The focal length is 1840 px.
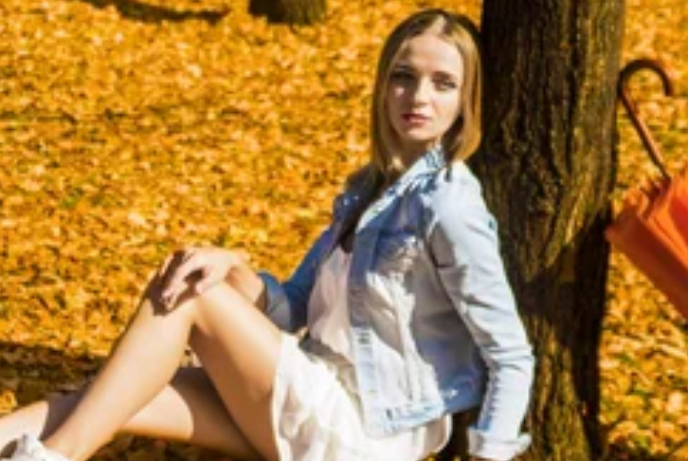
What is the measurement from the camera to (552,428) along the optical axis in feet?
16.4

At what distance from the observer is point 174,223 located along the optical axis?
24.2 ft

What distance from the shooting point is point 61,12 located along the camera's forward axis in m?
10.6

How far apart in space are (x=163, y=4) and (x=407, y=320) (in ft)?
22.2

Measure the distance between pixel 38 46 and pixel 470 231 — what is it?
5869mm

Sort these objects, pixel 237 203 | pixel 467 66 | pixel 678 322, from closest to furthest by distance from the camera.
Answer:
pixel 467 66 < pixel 678 322 < pixel 237 203

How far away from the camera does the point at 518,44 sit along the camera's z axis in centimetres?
478

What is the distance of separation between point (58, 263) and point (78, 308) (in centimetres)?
47

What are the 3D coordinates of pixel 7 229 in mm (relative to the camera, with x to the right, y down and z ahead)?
(-1311, -4, 7101)

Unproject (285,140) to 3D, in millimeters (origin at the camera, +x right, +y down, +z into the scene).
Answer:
(-272, -418, 8587)

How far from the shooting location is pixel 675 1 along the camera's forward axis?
37.6ft

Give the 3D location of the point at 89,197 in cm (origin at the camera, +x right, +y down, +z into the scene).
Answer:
(-105, -13, 757)

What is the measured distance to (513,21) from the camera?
4780 millimetres

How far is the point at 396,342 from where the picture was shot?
460cm

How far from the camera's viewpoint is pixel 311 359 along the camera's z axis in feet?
15.1

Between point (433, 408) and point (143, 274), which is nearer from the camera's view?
point (433, 408)

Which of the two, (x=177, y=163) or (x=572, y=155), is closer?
(x=572, y=155)

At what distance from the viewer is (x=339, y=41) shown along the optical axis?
10.4m

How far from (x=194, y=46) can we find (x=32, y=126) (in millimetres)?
1806

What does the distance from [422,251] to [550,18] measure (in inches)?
28.4

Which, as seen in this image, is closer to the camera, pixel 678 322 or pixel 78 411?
pixel 78 411

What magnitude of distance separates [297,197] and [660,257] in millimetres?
3252

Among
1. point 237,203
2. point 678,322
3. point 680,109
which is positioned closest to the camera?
point 678,322
